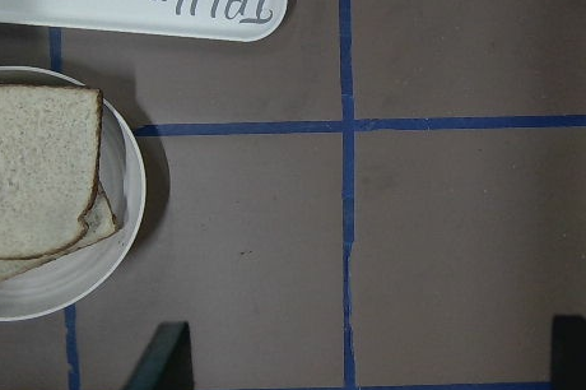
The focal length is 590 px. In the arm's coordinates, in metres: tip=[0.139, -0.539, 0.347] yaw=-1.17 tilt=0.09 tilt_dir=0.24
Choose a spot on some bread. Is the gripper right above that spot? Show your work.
Bread: at (24, 140)
Going straight down, the gripper lands at: (333, 174)
Error right in the image ≈ -0.241 m
Error up in the image ≈ 0.038 m
Image right, in the arm's axes = (cos(yaw), sin(yaw)) = (cos(-1.17), sin(-1.17)) = (0.390, -0.921)
Image up, in the arm's axes = (-sin(yaw), cos(yaw)) = (0.921, 0.390)
Move = error right × image right + error up × image up = -0.241 × (0.390, -0.921) + 0.038 × (0.921, 0.390) = (-0.059, 0.237) m
New position = tip + move = (0.139, -0.539) + (-0.059, 0.237) = (0.080, -0.302) m
Distance to move = √((-0.059)² + 0.237²) = 0.244 m
Lined up (within 0.02 m)? 0.244 ≥ 0.02, so no
